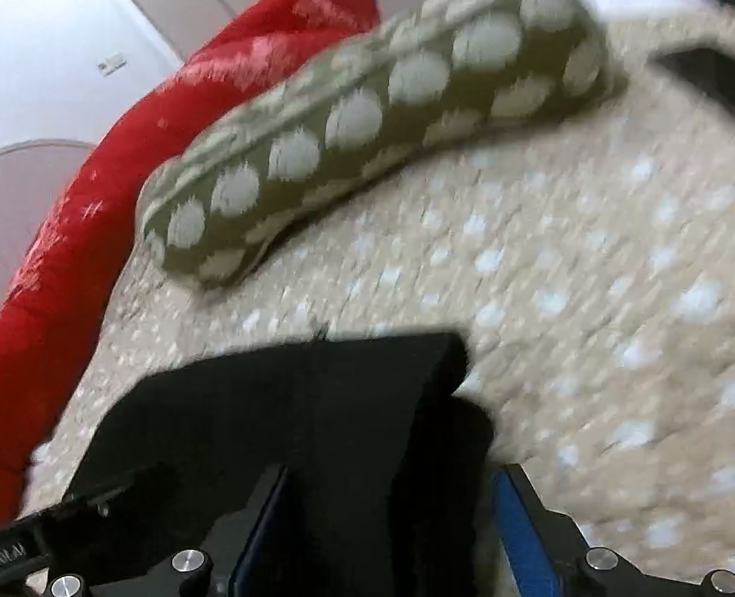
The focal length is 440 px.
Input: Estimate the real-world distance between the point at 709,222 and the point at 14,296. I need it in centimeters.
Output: Around 69.8 cm.
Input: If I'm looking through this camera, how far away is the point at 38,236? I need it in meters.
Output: 0.539 m or so.
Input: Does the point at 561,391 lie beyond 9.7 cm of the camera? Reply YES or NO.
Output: YES.
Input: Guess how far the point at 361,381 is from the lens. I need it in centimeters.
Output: 12.6 cm or so.
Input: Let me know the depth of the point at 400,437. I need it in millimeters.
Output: Looks like 107 mm.
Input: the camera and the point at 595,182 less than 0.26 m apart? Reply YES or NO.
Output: YES.
